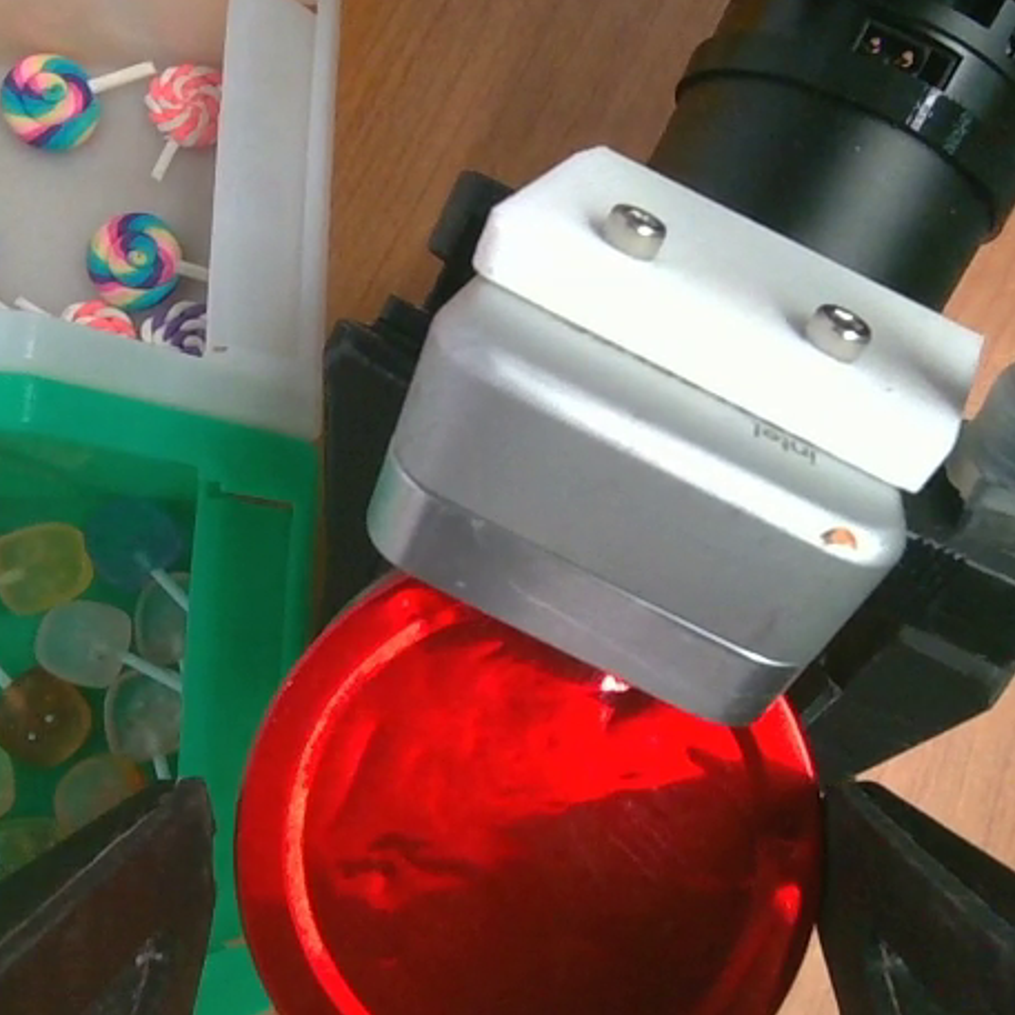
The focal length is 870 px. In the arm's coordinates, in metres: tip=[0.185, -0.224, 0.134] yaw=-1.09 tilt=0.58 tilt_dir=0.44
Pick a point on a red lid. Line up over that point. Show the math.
Red lid: pixel (500, 851)
Spot straight below the gripper: (515, 835)
Offset right in the picture ≈ -0.001 m
Offset up in the picture ≈ 0.000 m
Picture right, in the arm's axes = (cos(yaw), sin(yaw)) = (cos(-1.09), sin(-1.09)) = (0.462, -0.887)
Picture up, in the arm's axes = (-sin(yaw), cos(yaw)) = (0.887, 0.462)
Move = offset right × picture right + offset up × picture up = -0.001 × (0.462, -0.887) + 0.000 × (0.887, 0.462) = (0.000, 0.001) m
New position = tip + move = (0.185, -0.224) + (0.000, 0.001) = (0.185, -0.223) m
Length of the move = √(0.000² + 0.001²) = 0.001 m
Already lined up (within 0.02 m)? 0.001 < 0.02, so yes
